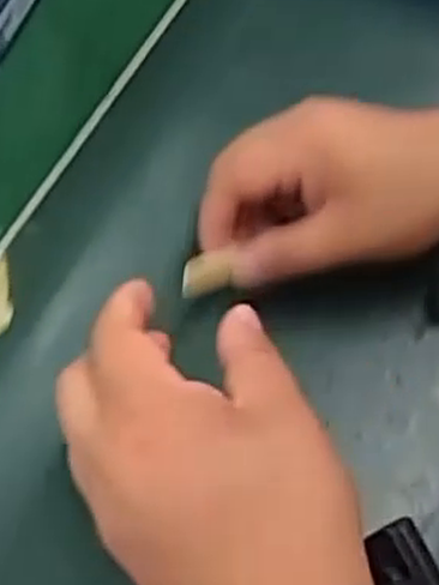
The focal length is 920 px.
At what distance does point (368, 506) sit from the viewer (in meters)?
0.41

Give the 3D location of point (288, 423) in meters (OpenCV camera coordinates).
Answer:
(0.024, 0.045, 0.317)

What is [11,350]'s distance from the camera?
1.489 feet

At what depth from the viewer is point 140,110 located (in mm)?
506

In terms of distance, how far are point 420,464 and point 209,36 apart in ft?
0.88

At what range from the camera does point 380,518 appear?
1.343 feet

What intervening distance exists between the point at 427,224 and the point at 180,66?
7.25 inches

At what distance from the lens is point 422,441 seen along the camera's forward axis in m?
0.43

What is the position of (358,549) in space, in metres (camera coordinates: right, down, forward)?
(0.044, 0.082, 0.296)

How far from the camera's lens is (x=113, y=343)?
13.30 inches

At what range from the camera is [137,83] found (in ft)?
1.68

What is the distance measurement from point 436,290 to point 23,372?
20.4 centimetres

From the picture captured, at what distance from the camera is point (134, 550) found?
31.4 cm

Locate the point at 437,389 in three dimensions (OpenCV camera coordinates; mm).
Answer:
(105, 46, 442)

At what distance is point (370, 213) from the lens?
41.6 cm
